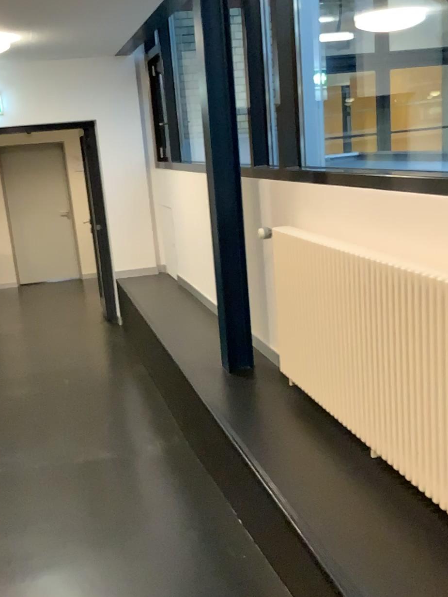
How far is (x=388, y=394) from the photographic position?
2.70 meters

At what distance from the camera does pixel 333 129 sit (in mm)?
4327

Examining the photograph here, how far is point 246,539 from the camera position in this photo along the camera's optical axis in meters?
3.19

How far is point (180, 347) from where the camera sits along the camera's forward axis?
4830 millimetres

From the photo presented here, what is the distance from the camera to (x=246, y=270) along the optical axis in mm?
4371

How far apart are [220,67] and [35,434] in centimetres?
252

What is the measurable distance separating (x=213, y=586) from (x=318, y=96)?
2.48 metres

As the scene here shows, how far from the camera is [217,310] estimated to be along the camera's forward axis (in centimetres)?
446

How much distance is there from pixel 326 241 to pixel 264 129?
110 centimetres

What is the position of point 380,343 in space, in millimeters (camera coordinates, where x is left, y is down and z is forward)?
(-548, 158, 2718)

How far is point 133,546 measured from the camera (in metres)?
3.27

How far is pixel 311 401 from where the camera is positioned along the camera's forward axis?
364 cm

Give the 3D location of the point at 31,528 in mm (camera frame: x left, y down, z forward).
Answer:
(893, 1071, 3541)

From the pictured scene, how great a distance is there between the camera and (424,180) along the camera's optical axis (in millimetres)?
2557

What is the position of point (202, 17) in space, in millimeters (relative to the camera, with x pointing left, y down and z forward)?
(114, -1497, 4203)
